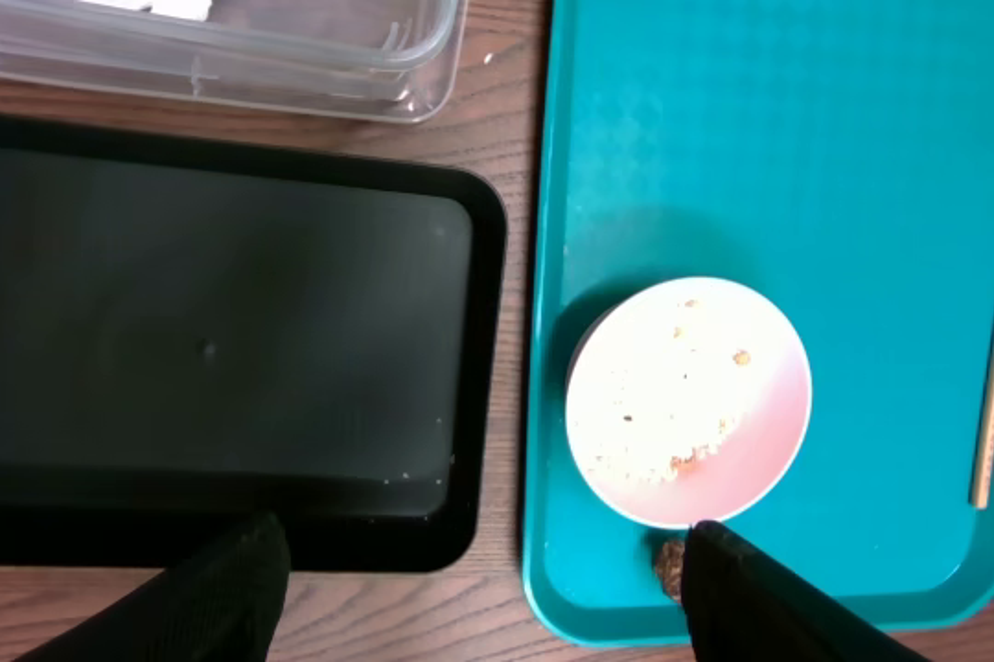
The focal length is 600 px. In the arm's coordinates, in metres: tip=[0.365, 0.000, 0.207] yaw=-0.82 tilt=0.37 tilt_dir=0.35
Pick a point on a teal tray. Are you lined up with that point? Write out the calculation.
Teal tray: pixel (783, 135)
Spot straight below the gripper: (424, 350)
Gap right in the image ≈ 0.188 m
Gap up in the image ≈ 0.113 m
Image right, in the arm's axes = (cos(yaw), sin(yaw)) = (cos(-0.82), sin(-0.82)) = (0.682, -0.731)
Image up, in the arm's axes = (-sin(yaw), cos(yaw)) = (0.731, 0.682)
Move = gap right × image right + gap up × image up = 0.188 × (0.682, -0.731) + 0.113 × (0.731, 0.682) = (0.211, -0.060) m
Goal = tip + move = (0.365, 0.000) + (0.211, -0.060) = (0.576, -0.060) m
Length of the move = √(0.211² + (-0.060)²) = 0.219 m
Lined up (within 0.02 m)? 0.219 ≥ 0.02, so no
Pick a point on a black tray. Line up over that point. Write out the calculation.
Black tray: pixel (201, 324)
Spot straight below the gripper: (424, 350)
Gap right in the image ≈ -0.106 m
Gap up in the image ≈ 0.014 m
Image right, in the arm's axes = (cos(yaw), sin(yaw)) = (cos(-0.82), sin(-0.82)) = (0.682, -0.731)
Image up, in the arm's axes = (-sin(yaw), cos(yaw)) = (0.731, 0.682)
Move = gap right × image right + gap up × image up = -0.106 × (0.682, -0.731) + 0.014 × (0.731, 0.682) = (-0.062, 0.087) m
Goal = tip + move = (0.365, 0.000) + (-0.062, 0.087) = (0.303, 0.087) m
Length of the move = √((-0.062)² + 0.087²) = 0.107 m
Lined up before moving (within 0.02 m)? 0.107 ≥ 0.02, so no
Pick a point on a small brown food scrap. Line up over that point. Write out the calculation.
Small brown food scrap: pixel (667, 559)
Spot straight below the gripper: (424, 350)
Gap right in the image ≈ 0.130 m
Gap up in the image ≈ -0.114 m
Image right, in the arm's axes = (cos(yaw), sin(yaw)) = (cos(-0.82), sin(-0.82)) = (0.682, -0.731)
Image up, in the arm's axes = (-sin(yaw), cos(yaw)) = (0.731, 0.682)
Move = gap right × image right + gap up × image up = 0.130 × (0.682, -0.731) + (-0.114) × (0.731, 0.682) = (0.005, -0.173) m
Goal = tip + move = (0.365, 0.000) + (0.005, -0.173) = (0.370, -0.173) m
Length of the move = √(0.005² + (-0.173)²) = 0.173 m
Lined up before moving (within 0.02 m)? 0.173 ≥ 0.02, so no
